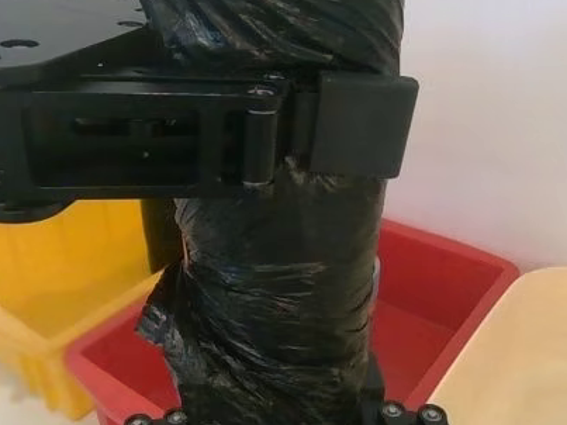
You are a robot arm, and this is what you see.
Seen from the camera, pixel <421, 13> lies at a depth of 37.0 centimeters.
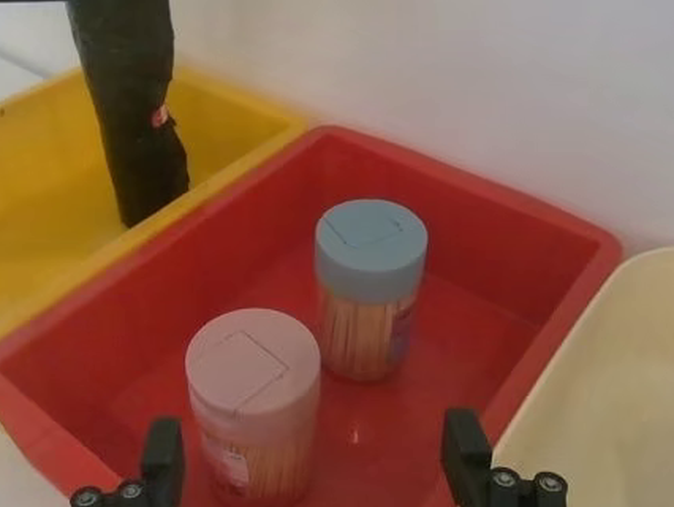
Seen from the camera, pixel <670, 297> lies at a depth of 30.5 centimeters.
